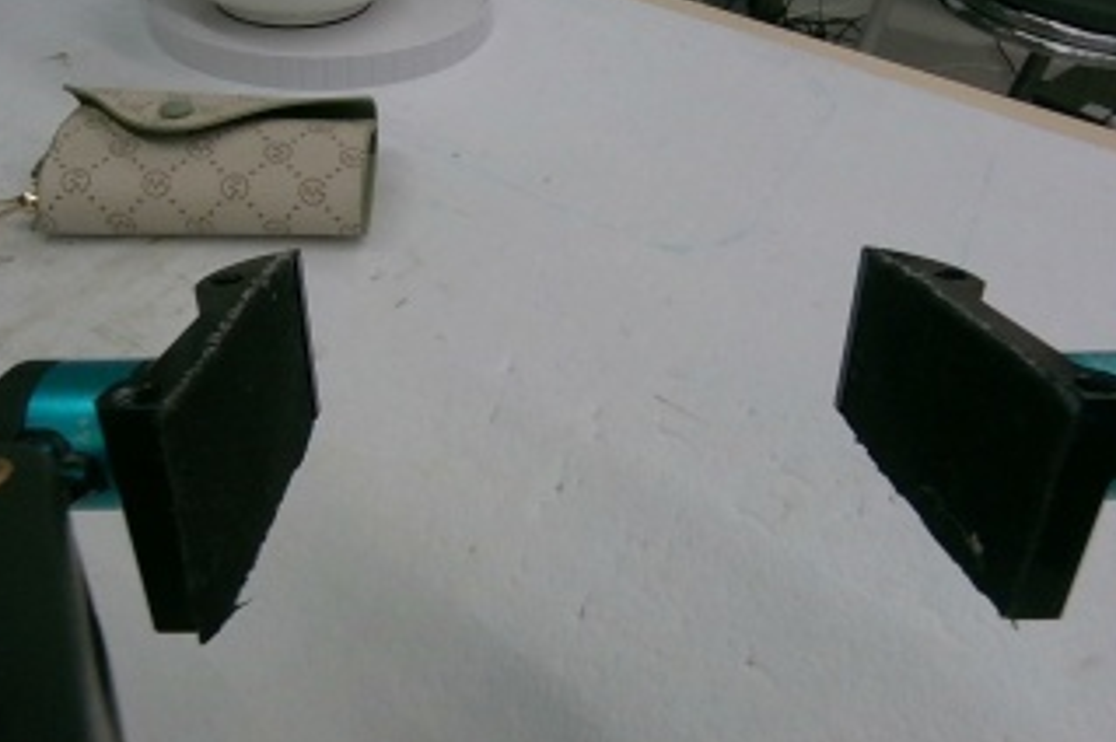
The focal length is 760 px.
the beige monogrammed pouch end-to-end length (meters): 0.100
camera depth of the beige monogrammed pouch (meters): 0.236
